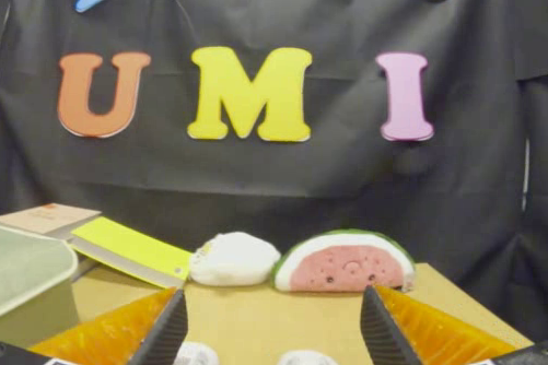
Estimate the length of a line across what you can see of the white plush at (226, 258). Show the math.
True size ≈ 17.9 cm
Edges: (191, 258), (278, 258)
Size in pixels = 278 − 191 = 87 px
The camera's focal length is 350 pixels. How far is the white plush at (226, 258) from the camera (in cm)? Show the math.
Distance = focal length × true size / size in pixels = 350 × 17.9 / 87 = 72.0 cm
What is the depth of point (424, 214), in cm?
100.1
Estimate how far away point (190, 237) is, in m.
0.965
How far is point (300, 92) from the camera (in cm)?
102.6
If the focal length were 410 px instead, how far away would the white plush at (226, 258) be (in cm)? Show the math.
Distance = focal length × true size / size in pixels = 410 × 17.9 / 87 = 84.4 cm
